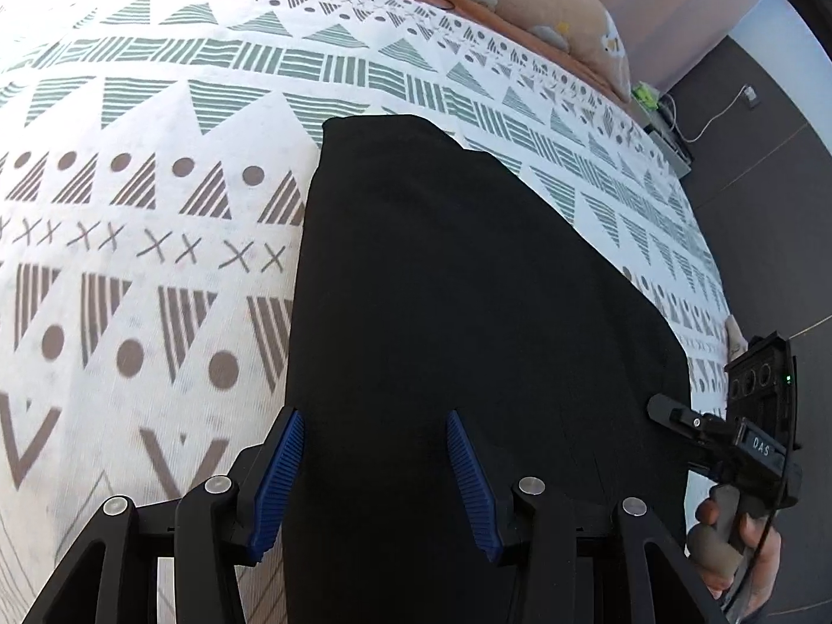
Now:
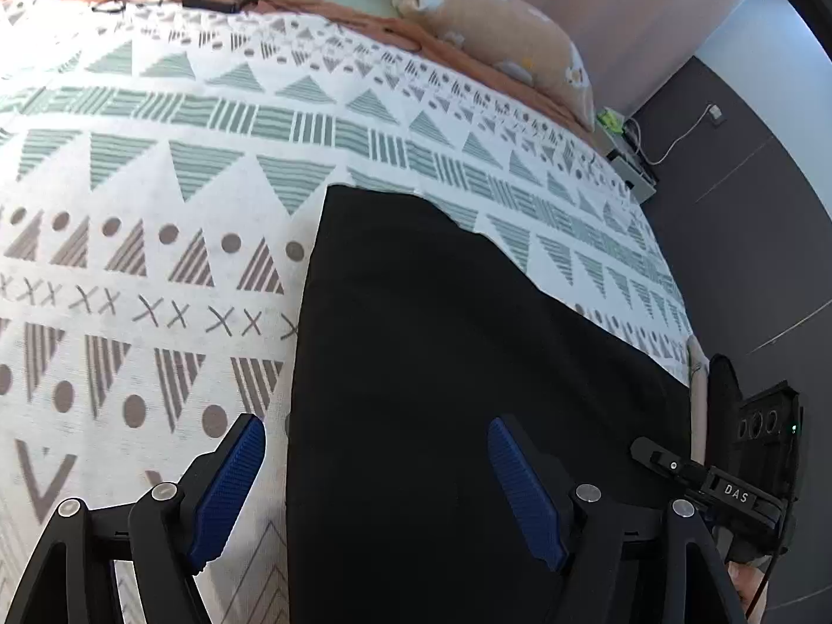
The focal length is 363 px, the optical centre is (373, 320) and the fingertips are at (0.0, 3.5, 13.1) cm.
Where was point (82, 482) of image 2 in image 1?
[66, 441]
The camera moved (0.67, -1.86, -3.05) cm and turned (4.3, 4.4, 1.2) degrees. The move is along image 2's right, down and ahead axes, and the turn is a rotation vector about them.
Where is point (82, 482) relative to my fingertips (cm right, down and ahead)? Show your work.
Match in image 1: (66, 441)
Lens distortion: significant, but it mostly cancels in the depth
Corrected for the turn = (66, 441) rotated by (-4.3, -4.4, -1.2) degrees = (7, 490)
Shift in x = 7 - 82 = -75 px
Pixels from centre = 7 - 373 = -366 px
Depth = (focal length * move right - pixels from centre * move ahead) / shift = (363 * 0.67 - (-366) * (-3.05)) / (-75) = (243.21 - 1116.3) / (-75) = -873.09 / (-75) = 11.6 cm
Right of the camera: about -13.6 cm
Down from the camera: about 7.6 cm
Offset = (right, down, depth) - fingertips = (-13.6, 7.6, 11.6) - (0.0, 3.5, 13.1) = (-13.6, 4.1, -1.5) cm
Is that point where the fingertips would close? no
